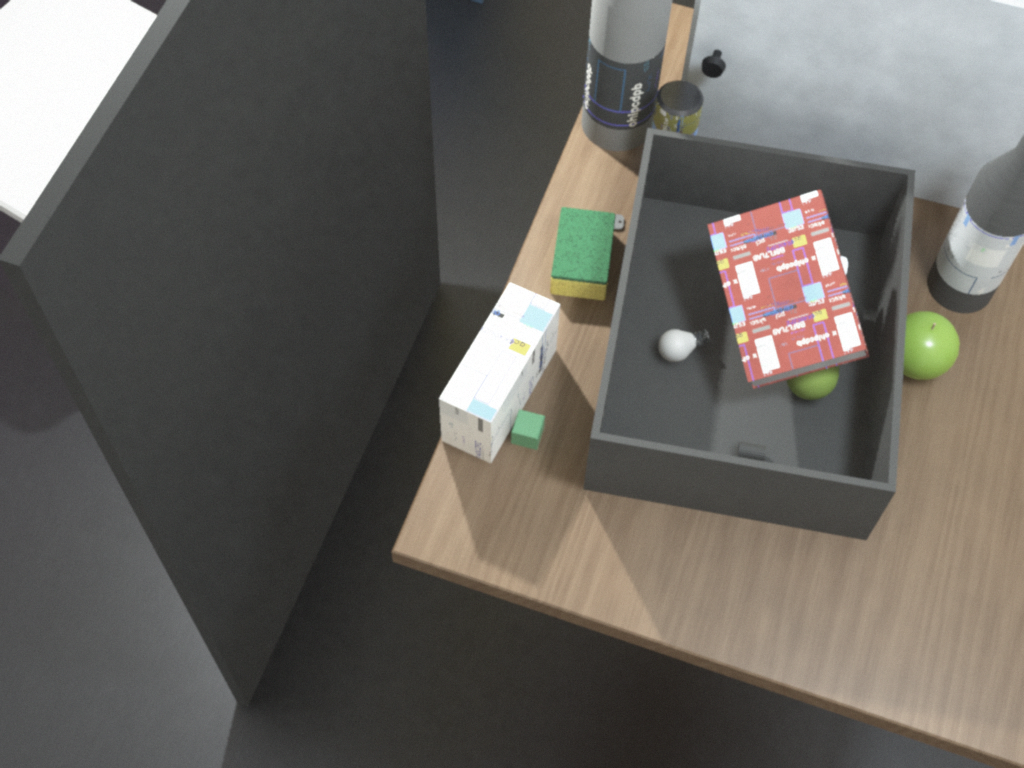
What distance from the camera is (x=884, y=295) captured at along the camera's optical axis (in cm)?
155.2

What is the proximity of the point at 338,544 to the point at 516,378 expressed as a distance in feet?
3.37

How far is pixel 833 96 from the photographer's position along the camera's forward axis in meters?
1.57

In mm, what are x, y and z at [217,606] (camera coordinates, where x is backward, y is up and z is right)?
(-1923, -308, -408)

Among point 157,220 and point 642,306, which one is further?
point 642,306

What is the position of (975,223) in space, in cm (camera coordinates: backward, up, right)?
(-146.8, 17.0, 49.0)

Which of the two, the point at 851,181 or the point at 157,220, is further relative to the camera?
the point at 851,181

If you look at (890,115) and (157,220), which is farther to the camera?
(890,115)

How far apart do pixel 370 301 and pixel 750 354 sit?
35.27 inches

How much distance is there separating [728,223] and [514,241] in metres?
1.23

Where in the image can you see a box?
(499, 372)

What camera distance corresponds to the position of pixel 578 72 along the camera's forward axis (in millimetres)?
2902

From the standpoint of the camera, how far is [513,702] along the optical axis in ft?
7.36

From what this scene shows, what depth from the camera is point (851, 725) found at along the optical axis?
2.23 metres

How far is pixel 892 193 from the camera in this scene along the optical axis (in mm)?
1569

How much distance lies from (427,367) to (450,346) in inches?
2.41

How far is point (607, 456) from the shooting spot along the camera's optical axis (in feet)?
4.58

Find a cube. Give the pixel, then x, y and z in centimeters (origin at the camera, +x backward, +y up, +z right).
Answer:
(527, 429), at (-147.6, -4.8, 1.6)

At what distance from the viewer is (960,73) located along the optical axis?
148.4cm
